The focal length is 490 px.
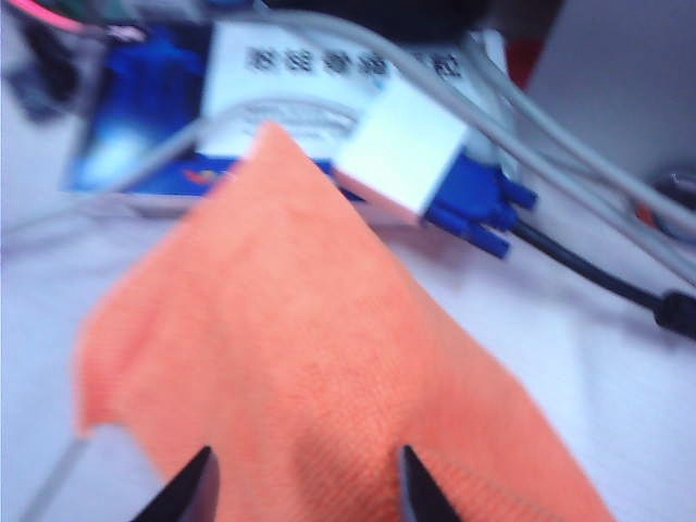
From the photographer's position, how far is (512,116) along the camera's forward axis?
211 millimetres

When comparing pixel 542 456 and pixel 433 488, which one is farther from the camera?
pixel 542 456

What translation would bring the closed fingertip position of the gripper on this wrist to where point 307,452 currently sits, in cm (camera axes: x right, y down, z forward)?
(-0.4, 1.6, 4.1)

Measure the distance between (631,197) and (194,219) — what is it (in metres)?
0.171

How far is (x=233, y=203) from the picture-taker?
199 mm

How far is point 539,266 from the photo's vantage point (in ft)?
0.731

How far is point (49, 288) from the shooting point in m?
0.214

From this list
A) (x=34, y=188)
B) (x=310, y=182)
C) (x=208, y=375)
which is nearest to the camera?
(x=208, y=375)

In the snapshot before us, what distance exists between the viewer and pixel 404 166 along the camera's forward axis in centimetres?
19.7

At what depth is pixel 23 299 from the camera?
21.2 cm

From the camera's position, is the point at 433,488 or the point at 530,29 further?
the point at 530,29

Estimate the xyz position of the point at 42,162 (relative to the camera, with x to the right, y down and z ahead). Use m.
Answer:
(-0.149, -0.046, 0.237)

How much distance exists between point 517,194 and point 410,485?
0.139 metres

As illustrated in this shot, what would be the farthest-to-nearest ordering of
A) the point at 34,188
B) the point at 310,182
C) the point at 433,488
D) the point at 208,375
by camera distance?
the point at 34,188 → the point at 310,182 → the point at 208,375 → the point at 433,488

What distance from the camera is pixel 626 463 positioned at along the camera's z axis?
0.631 ft

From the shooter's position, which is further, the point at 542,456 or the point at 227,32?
the point at 227,32

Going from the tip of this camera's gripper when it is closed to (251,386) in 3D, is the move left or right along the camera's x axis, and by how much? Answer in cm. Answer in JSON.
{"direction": "left", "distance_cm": 2.5}

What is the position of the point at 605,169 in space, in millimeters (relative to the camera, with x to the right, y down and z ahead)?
(97, -35, 192)

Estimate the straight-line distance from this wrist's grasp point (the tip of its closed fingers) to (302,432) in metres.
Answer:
0.046

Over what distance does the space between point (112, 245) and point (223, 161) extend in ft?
0.210

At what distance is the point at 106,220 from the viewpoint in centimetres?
22.7

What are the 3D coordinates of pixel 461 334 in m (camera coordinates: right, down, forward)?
(0.043, 0.030, 0.200)

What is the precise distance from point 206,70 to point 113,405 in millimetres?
150

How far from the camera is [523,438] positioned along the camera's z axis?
18.0 centimetres

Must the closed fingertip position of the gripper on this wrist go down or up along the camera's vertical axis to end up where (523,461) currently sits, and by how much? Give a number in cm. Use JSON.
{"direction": "down", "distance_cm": 3.4}

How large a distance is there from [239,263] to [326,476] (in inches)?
3.42

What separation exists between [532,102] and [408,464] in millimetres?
168
